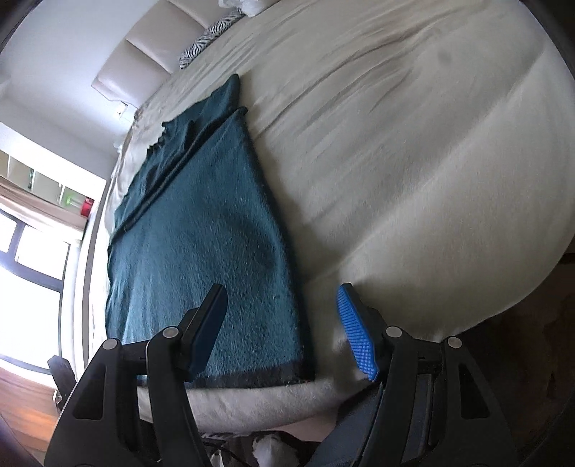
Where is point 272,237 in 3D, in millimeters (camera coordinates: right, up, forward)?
(-7, -3, 176)

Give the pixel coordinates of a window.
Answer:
(25, 287)

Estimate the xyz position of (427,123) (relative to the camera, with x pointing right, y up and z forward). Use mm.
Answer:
(116, 88, 135)

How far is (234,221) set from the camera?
0.216 meters

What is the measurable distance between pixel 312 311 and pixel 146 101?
194.2 cm

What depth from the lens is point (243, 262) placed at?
18.4cm

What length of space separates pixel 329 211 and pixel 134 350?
5.91 inches

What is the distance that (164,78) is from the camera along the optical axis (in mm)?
1257

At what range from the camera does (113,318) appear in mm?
339

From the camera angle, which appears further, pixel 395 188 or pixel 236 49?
pixel 236 49

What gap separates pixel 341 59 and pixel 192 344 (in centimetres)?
32.0

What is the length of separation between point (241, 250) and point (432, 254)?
5.84 inches

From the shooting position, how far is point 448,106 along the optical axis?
124 mm

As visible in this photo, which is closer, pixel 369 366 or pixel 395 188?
pixel 369 366

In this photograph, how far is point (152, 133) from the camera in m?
0.653

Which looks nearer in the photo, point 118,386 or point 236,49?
point 118,386

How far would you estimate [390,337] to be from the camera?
0.071 meters

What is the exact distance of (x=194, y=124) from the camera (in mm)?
385
